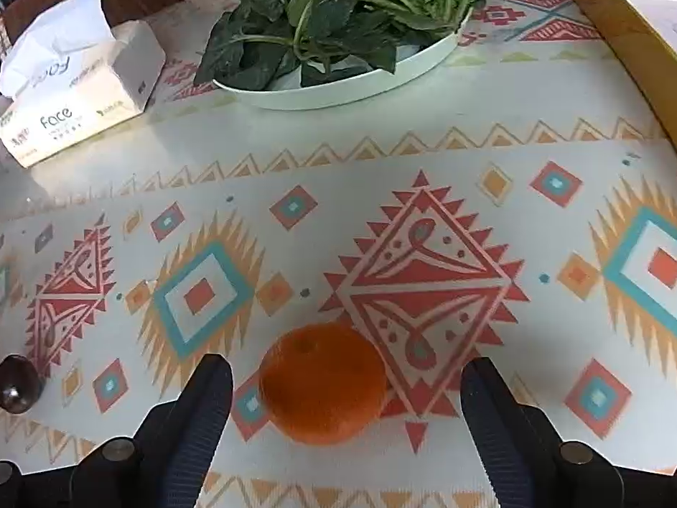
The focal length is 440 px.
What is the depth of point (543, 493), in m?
0.064
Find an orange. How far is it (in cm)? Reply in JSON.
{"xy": [323, 382], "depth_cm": 11.0}
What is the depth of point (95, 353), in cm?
17.3
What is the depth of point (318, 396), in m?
0.109
